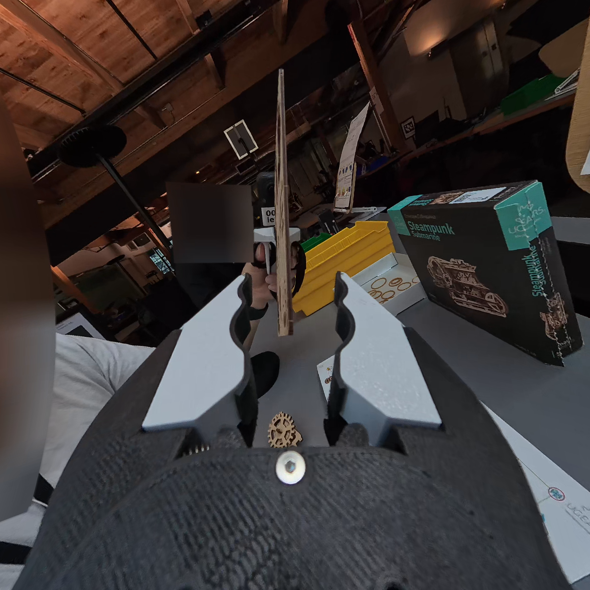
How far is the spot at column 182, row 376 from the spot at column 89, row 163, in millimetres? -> 2255 millimetres
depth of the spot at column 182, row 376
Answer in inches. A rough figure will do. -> 3 inches
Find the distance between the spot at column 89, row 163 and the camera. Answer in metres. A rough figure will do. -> 1.65 metres
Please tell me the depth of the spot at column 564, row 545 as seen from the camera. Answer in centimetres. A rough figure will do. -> 15 centimetres
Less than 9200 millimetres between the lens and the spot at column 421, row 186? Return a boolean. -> True
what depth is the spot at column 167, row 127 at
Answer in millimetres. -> 4375 millimetres
